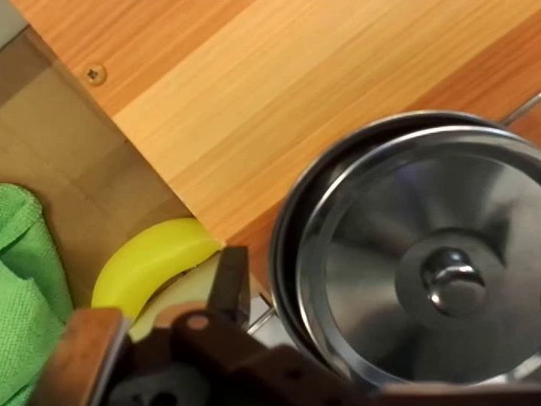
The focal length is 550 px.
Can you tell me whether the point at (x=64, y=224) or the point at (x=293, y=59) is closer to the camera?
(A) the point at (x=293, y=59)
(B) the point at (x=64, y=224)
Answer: A
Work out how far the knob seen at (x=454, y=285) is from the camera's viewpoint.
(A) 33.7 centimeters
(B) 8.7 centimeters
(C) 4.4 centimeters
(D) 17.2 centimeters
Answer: D
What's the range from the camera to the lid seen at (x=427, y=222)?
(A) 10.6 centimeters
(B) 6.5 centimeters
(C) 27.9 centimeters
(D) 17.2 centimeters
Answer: D
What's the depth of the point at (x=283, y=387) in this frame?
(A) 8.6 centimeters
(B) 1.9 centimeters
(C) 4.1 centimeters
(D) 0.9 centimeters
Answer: A
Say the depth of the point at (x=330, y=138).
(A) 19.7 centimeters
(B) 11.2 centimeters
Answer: A
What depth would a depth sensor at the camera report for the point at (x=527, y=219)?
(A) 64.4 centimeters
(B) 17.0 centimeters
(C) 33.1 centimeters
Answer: B
